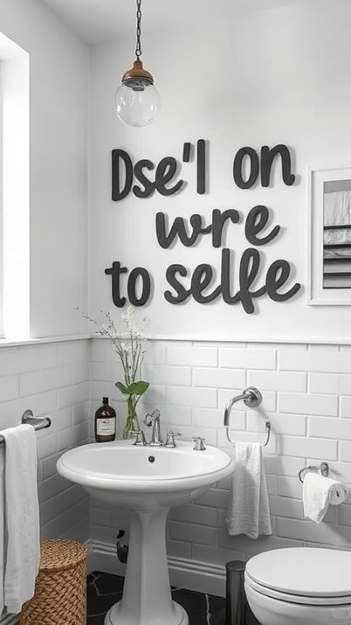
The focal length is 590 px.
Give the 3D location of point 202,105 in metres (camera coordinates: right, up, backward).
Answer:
(0.12, 0.91, -2.67)

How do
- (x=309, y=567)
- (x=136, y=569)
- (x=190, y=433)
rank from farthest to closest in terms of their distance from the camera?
(x=190, y=433), (x=136, y=569), (x=309, y=567)

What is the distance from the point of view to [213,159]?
8.66 ft

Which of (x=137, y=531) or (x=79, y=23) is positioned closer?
(x=137, y=531)

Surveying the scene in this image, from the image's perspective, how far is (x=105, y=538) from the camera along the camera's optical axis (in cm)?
282

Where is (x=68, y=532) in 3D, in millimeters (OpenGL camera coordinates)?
(-496, -1018, -2654)

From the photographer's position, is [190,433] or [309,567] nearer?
[309,567]

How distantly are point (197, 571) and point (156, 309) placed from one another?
1223 millimetres

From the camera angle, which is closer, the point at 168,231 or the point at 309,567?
the point at 309,567

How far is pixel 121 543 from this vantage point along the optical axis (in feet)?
8.85

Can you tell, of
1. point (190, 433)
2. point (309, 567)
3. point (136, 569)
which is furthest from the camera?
point (190, 433)

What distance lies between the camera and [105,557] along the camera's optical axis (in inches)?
110

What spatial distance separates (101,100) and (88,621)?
7.68 ft

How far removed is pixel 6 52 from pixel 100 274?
39.3 inches

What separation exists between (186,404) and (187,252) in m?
0.69

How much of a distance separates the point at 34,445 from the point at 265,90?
1728mm

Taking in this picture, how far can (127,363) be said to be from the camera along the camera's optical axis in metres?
2.75

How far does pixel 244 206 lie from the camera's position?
258 cm

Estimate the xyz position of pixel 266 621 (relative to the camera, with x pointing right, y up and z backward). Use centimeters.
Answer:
(28, -95, -172)

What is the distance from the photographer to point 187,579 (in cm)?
264

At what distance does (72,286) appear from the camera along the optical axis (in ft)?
9.03

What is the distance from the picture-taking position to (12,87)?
2.45 m

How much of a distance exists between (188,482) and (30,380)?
81 cm
